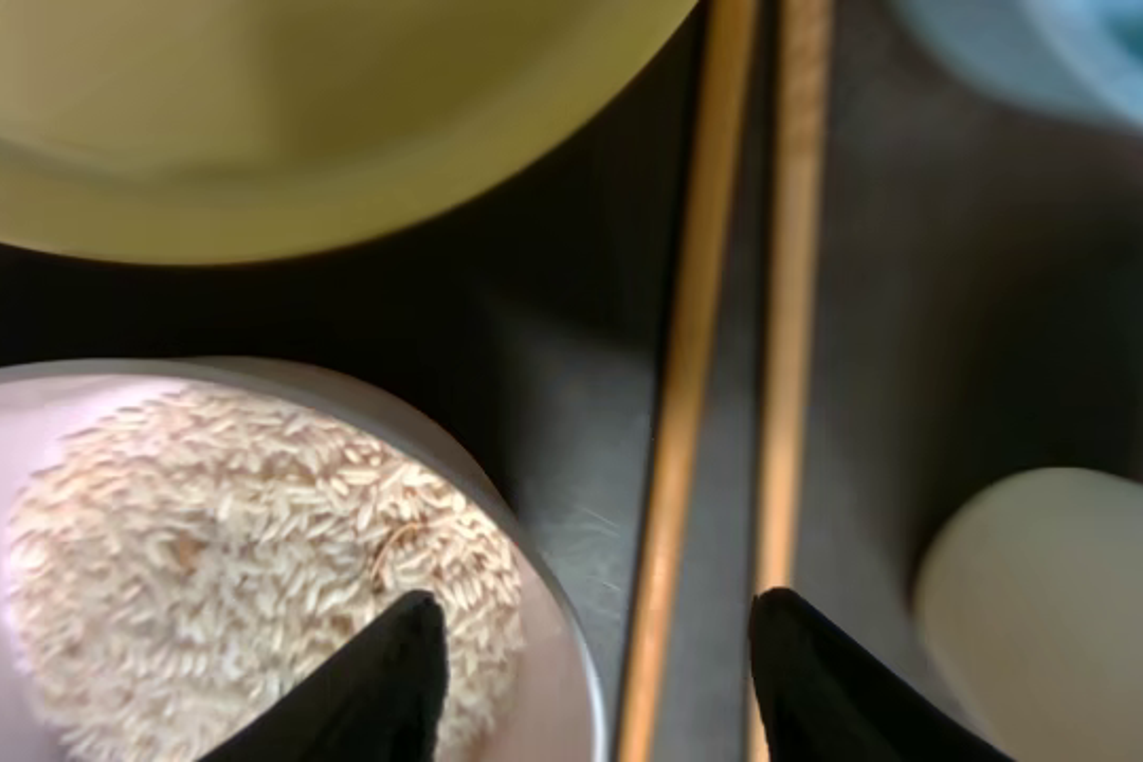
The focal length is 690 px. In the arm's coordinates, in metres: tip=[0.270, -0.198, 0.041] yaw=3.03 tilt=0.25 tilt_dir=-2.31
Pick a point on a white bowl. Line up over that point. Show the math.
White bowl: pixel (547, 617)
Where the gripper would land: (553, 489)
Gap right in the image ≈ -0.003 m
Gap up in the image ≈ -0.020 m
Image right, in the arm's axes = (cos(yaw), sin(yaw)) = (cos(3.03), sin(3.03)) = (-0.994, 0.111)
Image up, in the arm's axes = (-sin(yaw), cos(yaw)) = (-0.111, -0.994)
Move = gap right × image right + gap up × image up = -0.003 × (-0.994, 0.111) + (-0.020) × (-0.111, -0.994) = (0.005, 0.020) m
New position = tip + move = (0.270, -0.198) + (0.005, 0.020) = (0.275, -0.178) m
Length of the move = √(0.005² + 0.020²) = 0.021 m
Already lined up (within 0.02 m)? 0.021 ≥ 0.02, so no
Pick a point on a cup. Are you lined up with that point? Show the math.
Cup: pixel (1095, 617)
Where the gripper would land: (553, 489)
Gap right in the image ≈ 0.085 m
Gap up in the image ≈ -0.008 m
Image right, in the arm's axes = (cos(yaw), sin(yaw)) = (cos(3.03), sin(3.03)) = (-0.994, 0.111)
Image up, in the arm's axes = (-sin(yaw), cos(yaw)) = (-0.111, -0.994)
Move = gap right × image right + gap up × image up = 0.085 × (-0.994, 0.111) + (-0.008) × (-0.111, -0.994) = (-0.084, 0.017) m
New position = tip + move = (0.270, -0.198) + (-0.084, 0.017) = (0.186, -0.181) m
Length of the move = √((-0.084)² + 0.017²) = 0.086 m
Lined up (within 0.02 m)? 0.086 ≥ 0.02, so no
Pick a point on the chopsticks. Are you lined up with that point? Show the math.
Chopsticks: pixel (697, 307)
Where the gripper would land: (553, 489)
Gap right in the image ≈ 0.027 m
Gap up in the image ≈ 0.038 m
Image right, in the arm's axes = (cos(yaw), sin(yaw)) = (cos(3.03), sin(3.03)) = (-0.994, 0.111)
Image up, in the arm's axes = (-sin(yaw), cos(yaw)) = (-0.111, -0.994)
Move = gap right × image right + gap up × image up = 0.027 × (-0.994, 0.111) + 0.038 × (-0.111, -0.994) = (-0.031, -0.035) m
New position = tip + move = (0.270, -0.198) + (-0.031, -0.035) = (0.239, -0.233) m
Length of the move = √((-0.031)² + (-0.035)²) = 0.047 m
Lined up (within 0.02 m)? 0.047 ≥ 0.02, so no
